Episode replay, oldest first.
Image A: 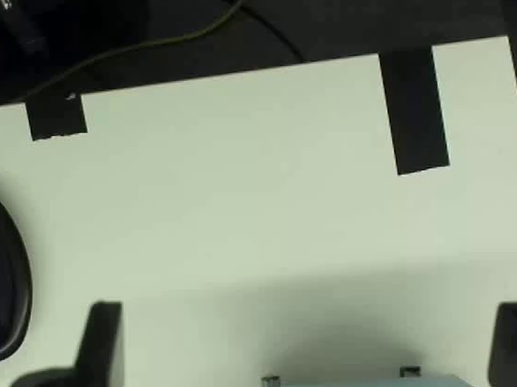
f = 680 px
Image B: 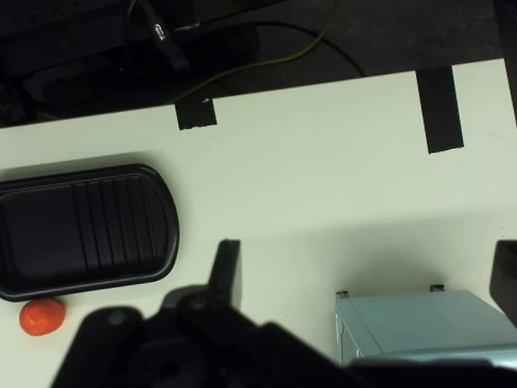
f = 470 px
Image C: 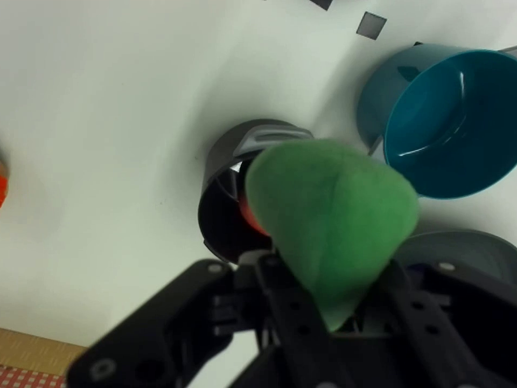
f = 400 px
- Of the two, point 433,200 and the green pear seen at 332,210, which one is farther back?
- point 433,200
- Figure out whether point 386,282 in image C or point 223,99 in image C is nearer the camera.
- point 386,282 in image C
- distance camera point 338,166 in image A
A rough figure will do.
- 0.65 meters
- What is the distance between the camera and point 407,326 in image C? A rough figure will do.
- 0.09 meters
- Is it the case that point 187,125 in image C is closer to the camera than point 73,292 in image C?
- yes
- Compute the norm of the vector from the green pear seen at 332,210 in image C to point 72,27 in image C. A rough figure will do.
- 0.30 meters
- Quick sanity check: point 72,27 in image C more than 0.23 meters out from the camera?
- yes
